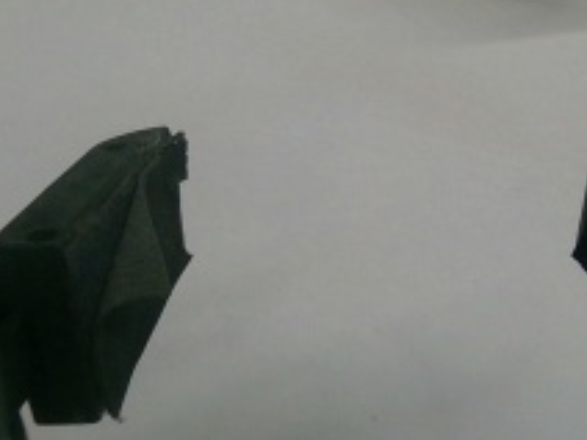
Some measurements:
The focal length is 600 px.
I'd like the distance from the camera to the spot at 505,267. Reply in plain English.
From the viewpoint of this photo, the spot at 505,267 is 6.9 inches away.
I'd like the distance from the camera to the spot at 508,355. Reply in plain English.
From the viewpoint of this photo, the spot at 508,355 is 6.0 inches away.
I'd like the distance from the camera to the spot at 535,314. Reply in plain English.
From the viewpoint of this photo, the spot at 535,314 is 6.4 inches away.
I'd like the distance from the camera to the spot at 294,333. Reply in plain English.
From the viewpoint of this photo, the spot at 294,333 is 6.1 inches away.
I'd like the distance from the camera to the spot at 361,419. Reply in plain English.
From the viewpoint of this photo, the spot at 361,419 is 5.4 inches away.
